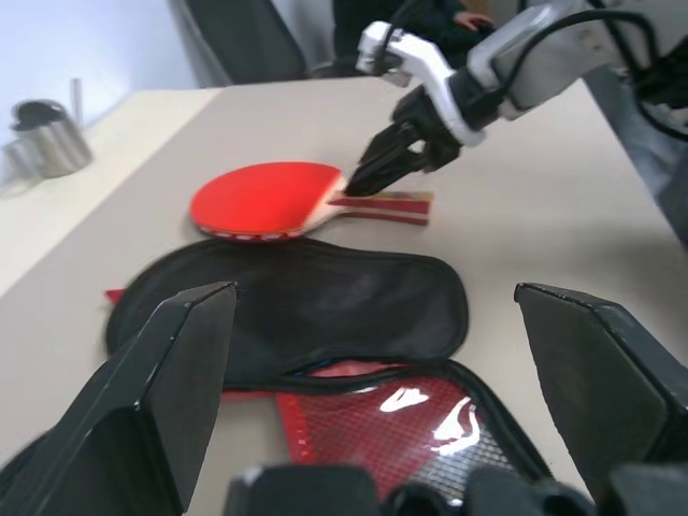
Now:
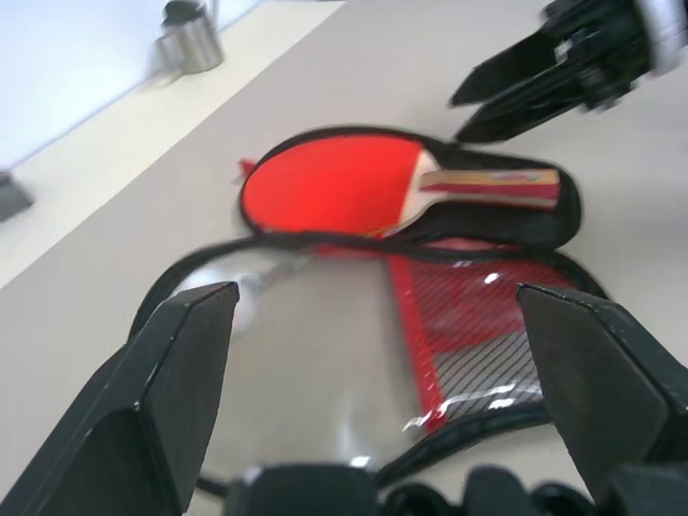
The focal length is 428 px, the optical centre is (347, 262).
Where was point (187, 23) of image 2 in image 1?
[44, 125]
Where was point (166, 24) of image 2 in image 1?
[17, 129]
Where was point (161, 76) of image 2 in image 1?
[15, 184]
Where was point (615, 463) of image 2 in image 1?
on the gripper
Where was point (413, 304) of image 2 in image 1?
[309, 454]
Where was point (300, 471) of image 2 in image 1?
on the gripper
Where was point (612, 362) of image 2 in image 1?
on the gripper
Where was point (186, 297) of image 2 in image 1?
on the gripper
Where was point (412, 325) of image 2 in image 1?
hidden
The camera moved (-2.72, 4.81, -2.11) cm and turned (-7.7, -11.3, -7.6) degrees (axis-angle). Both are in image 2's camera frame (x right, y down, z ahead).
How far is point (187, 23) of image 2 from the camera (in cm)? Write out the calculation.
In image 1: (44, 125)
Lens distortion: too large to triangulate
Depth by eye: about 66.3 cm
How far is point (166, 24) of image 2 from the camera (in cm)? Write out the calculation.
In image 1: (17, 129)
Lens distortion: too large to triangulate
Depth by eye: about 67.0 cm
